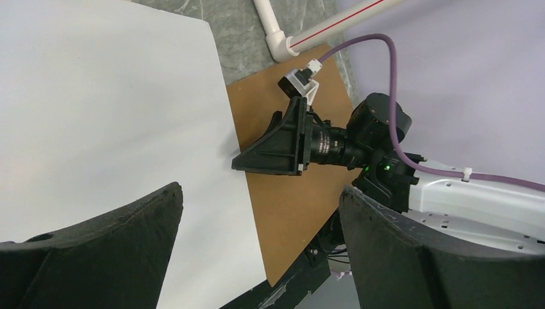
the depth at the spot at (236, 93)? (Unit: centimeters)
Roughly 43.4 centimeters.
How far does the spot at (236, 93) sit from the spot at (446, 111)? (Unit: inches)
Looks like 19.3 inches.
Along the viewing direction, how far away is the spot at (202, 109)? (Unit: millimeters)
Somewhere near 396 millimeters.
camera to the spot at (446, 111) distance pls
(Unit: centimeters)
Looks like 62.2 centimeters.
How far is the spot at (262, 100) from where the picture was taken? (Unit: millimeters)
Around 470 millimeters.
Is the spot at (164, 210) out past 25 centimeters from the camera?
no
